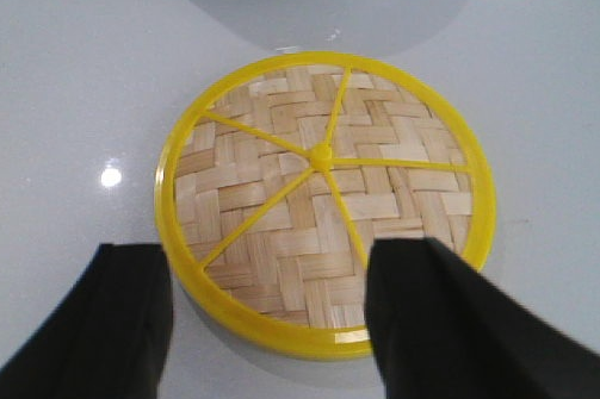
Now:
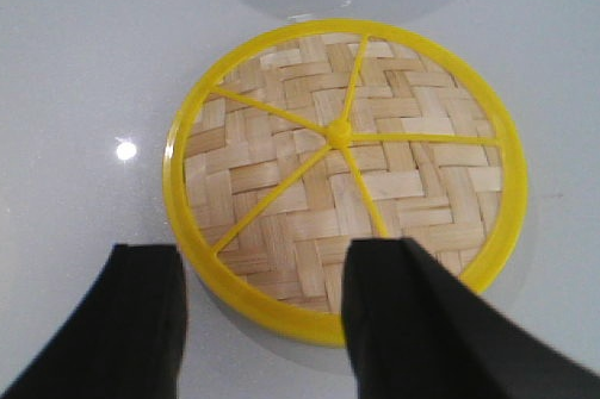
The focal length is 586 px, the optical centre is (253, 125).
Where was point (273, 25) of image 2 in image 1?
[262, 55]
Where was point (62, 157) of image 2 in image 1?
[57, 175]
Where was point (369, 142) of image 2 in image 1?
[349, 166]
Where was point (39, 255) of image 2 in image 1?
[32, 268]
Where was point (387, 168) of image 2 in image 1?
[365, 191]
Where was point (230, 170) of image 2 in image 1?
[218, 190]
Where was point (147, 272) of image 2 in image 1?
on the gripper
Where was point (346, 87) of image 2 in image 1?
[329, 115]
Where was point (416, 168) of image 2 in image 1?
[392, 191]
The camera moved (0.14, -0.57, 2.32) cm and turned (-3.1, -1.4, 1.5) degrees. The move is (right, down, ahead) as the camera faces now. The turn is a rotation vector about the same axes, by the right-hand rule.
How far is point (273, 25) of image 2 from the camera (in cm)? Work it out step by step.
Same point in image 1: (262, 55)
Lens distortion: small
With the camera's turn undone = (262, 55) rotated by (3.1, 1.4, -1.5) degrees = (274, 22)
Parallax in y = 22 − 25 = -3 px, too small to triangulate
Depth by eye ≈ 45.1 cm
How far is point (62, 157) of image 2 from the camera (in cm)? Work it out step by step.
Same point in image 1: (57, 175)
Lens distortion: small
With the camera's turn undone = (57, 175) rotated by (3.1, 1.4, -1.5) degrees = (74, 148)
Parallax in x = 74 − 62 = 12 px
Pixels from centre = 74 − 253 = -179 px
Depth = (focal length × move right − pixels from centre × move ahead) ÷ parallax = (586 × 0.14 − (-179) × 2.32) ÷ 12 = (82.04 − (-415.28)) ÷ 12 = 497.32 ÷ 12 = 41.4 cm
